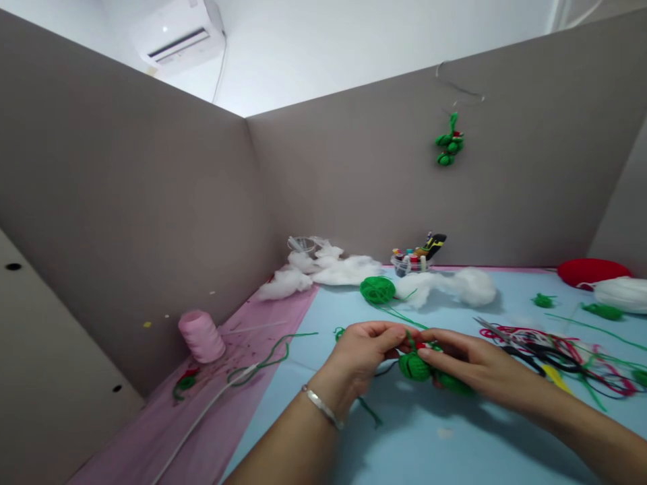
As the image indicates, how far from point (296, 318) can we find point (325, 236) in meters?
0.332

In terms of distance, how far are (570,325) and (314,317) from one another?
426mm

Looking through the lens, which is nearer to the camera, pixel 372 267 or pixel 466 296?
pixel 466 296

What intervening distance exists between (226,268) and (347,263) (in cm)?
37.6

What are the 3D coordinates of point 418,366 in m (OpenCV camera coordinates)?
(0.104, 0.186, 0.251)

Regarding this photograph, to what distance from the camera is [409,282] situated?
18.49 inches

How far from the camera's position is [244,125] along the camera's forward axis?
561 millimetres

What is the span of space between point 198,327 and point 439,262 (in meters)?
0.669

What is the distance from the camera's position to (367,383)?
232 millimetres

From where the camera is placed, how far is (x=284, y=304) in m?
0.493

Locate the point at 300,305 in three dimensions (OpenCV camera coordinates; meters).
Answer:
(-0.056, 0.195, 0.491)

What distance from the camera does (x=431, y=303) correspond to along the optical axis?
0.470 meters

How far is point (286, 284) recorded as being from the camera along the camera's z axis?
0.505m

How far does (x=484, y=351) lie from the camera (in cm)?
23.4

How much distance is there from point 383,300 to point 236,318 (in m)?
0.321

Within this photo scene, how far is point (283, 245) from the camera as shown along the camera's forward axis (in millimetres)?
659

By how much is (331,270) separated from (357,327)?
31.1 centimetres

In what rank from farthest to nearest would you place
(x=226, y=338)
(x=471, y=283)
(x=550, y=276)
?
(x=550, y=276) → (x=471, y=283) → (x=226, y=338)

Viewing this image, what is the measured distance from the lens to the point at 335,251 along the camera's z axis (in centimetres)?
65.0

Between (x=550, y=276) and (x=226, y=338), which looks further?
(x=550, y=276)

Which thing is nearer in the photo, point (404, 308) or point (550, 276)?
point (404, 308)

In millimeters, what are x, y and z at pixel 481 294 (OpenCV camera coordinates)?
(288, 129, 428)

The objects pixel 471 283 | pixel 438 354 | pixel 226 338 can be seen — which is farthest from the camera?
pixel 471 283
